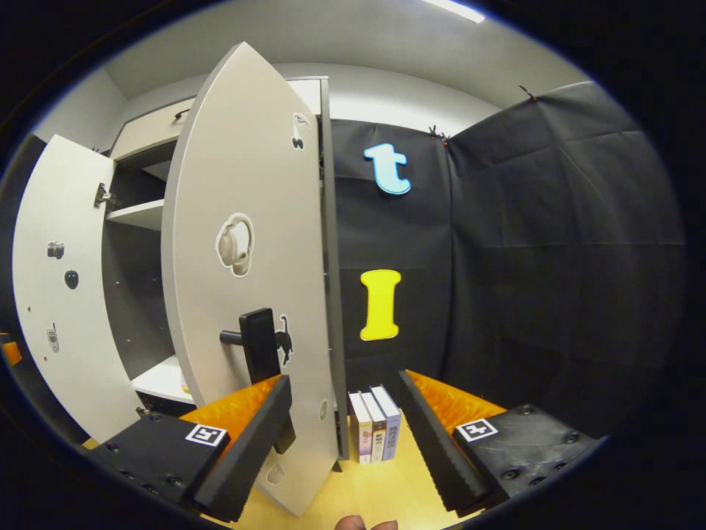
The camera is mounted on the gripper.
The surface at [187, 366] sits 4.3 inches from the camera.
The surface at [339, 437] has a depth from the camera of 14.5 inches.
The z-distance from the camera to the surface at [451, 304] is 41.2 inches.
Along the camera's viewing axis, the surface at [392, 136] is 39.0 inches out.
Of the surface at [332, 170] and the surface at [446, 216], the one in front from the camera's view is the surface at [332, 170].
